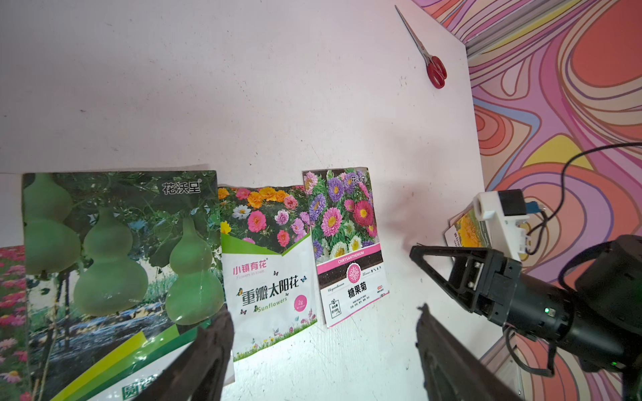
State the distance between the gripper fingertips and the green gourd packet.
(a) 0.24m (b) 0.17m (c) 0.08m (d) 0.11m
b
